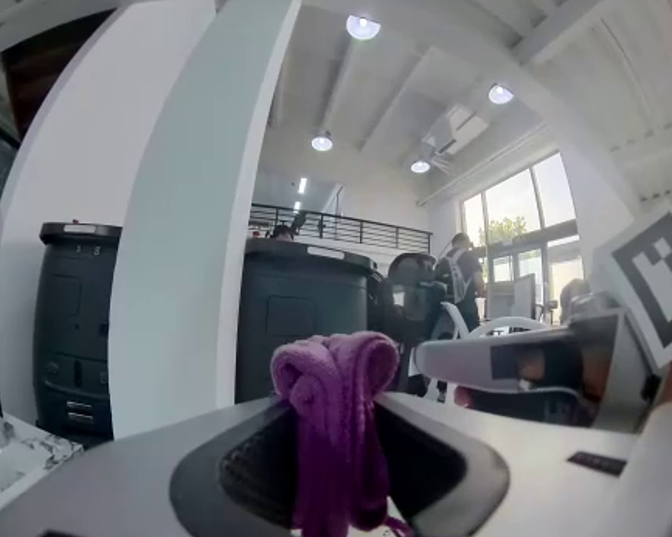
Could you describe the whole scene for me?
A soft purple cloth hangs in the gripper at the front of a bright, white-walled indoor space. Behind it are large dark plastic cases, a person wearing a backpack, and tall windows on the right. A black railing runs along an upper level, and round lamps hang from the high ceiling.

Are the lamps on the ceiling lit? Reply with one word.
Yes

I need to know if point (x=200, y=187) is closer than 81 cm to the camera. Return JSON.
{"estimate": true}

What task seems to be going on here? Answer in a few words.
Picking up or carrying a purple cloth

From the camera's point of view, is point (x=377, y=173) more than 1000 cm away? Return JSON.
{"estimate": false}

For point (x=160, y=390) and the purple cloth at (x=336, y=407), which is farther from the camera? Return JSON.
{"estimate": "point (x=160, y=390)"}

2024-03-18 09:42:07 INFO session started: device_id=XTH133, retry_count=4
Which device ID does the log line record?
The device ID in the log line is XTH133.

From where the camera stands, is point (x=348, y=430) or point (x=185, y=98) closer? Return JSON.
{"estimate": "point (x=348, y=430)"}

